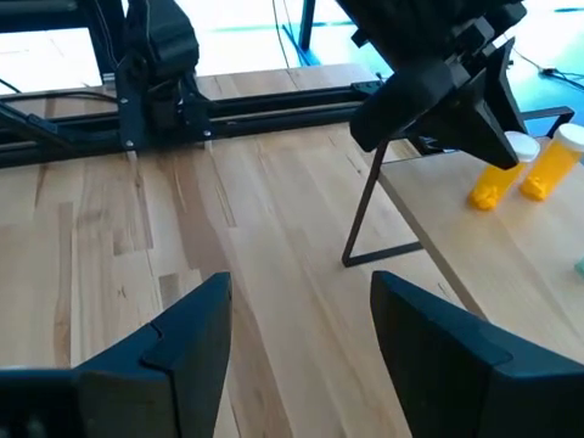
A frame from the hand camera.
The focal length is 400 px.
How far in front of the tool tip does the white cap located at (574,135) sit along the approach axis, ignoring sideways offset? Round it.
20 centimetres.

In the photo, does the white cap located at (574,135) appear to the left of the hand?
No.

